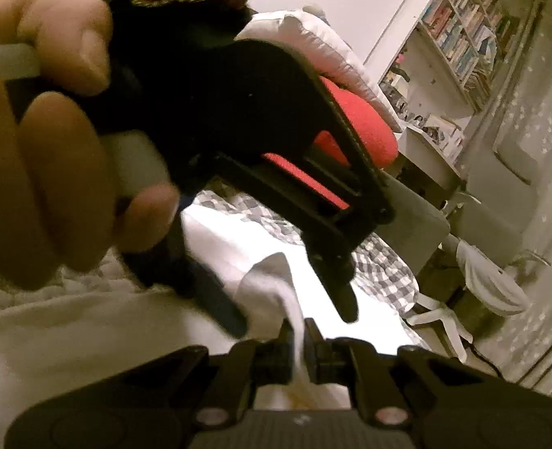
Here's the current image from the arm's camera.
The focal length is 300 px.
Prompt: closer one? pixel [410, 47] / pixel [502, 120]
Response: pixel [410, 47]

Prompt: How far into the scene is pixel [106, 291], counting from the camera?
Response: 0.15 m

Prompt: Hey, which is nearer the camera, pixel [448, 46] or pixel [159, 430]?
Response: pixel [159, 430]

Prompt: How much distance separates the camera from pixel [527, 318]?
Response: 1.19 m

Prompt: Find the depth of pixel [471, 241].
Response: 1.33 m

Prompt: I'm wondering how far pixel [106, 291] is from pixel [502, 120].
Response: 2.19 m

